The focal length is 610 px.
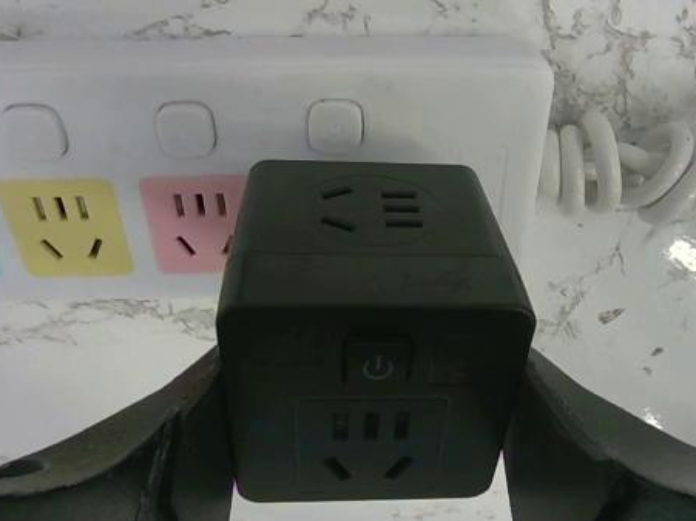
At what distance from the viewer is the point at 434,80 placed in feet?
0.538

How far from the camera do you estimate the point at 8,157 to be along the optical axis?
0.176 meters

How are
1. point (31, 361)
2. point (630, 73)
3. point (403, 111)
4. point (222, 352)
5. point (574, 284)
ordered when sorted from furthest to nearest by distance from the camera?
point (31, 361)
point (574, 284)
point (630, 73)
point (403, 111)
point (222, 352)

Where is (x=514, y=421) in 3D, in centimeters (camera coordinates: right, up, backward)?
(3.6, -3.5, -12.8)

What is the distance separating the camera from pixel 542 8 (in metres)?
0.181

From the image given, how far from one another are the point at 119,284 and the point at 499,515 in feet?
0.778

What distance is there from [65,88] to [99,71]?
1.1 centimetres

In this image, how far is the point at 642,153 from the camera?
0.605 ft

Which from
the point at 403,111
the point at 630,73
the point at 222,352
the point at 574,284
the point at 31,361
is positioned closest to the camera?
the point at 222,352

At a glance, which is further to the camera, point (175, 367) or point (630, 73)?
point (175, 367)

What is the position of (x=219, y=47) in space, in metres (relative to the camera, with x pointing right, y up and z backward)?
(-0.036, 0.060, -0.175)

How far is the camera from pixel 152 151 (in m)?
0.175

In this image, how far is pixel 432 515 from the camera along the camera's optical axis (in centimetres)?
32.0

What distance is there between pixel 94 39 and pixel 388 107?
0.304 ft

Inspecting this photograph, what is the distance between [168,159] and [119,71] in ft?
0.086

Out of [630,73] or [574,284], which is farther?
[574,284]

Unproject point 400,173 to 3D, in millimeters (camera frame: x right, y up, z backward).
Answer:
(13, 21, -145)

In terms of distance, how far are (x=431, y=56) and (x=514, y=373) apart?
0.093m

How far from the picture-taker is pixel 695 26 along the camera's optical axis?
0.184 metres

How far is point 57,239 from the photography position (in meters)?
0.191

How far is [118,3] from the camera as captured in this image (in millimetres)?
182

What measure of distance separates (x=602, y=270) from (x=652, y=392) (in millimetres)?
80

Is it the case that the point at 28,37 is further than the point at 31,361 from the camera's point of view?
No
